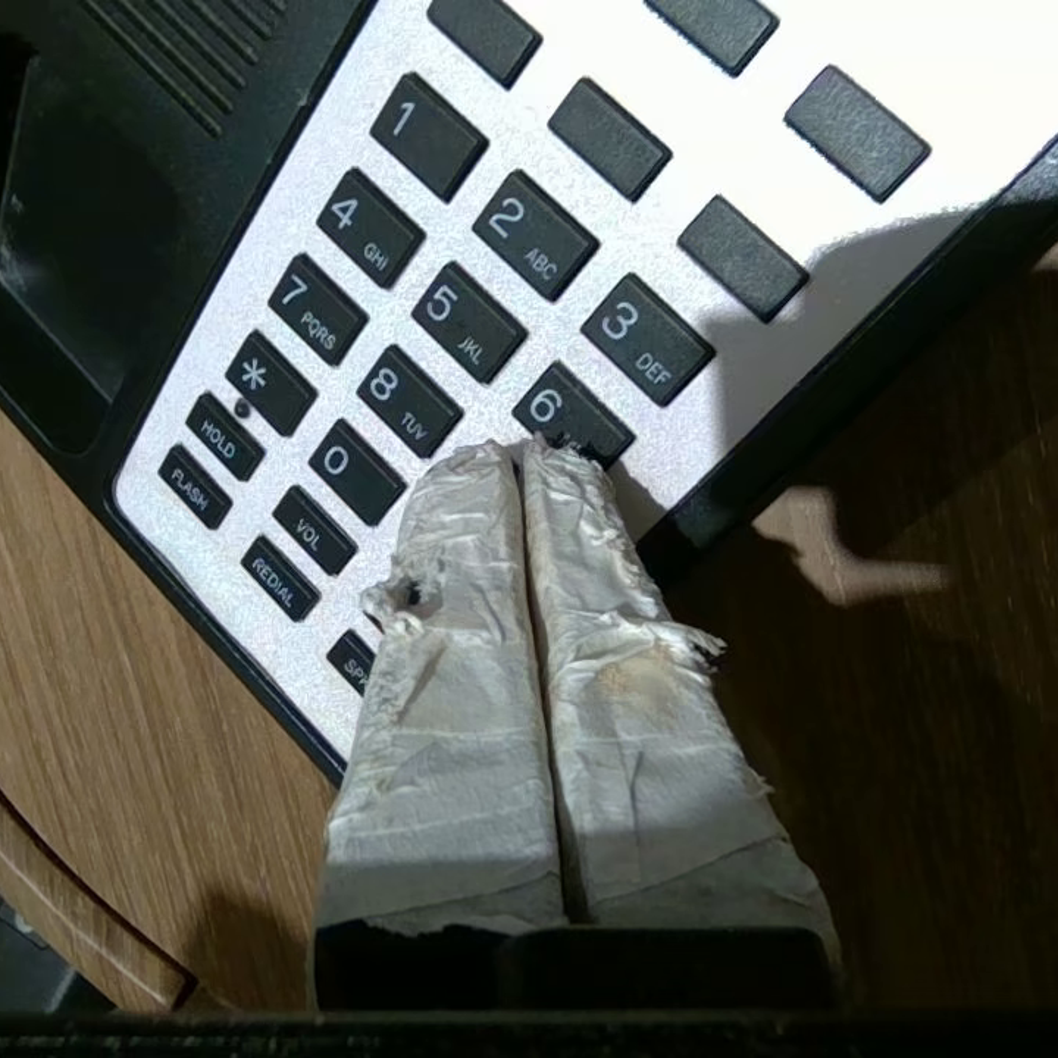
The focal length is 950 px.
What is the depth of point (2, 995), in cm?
41.8
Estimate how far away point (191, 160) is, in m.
0.142
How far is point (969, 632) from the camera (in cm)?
15.1
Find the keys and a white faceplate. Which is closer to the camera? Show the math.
Keys: pixel (431, 316), depth ≈ 13.1 cm
White faceplate: pixel (972, 66), depth ≈ 9.7 cm
Compare the depths: 9.7 < 13.1
Closer: white faceplate
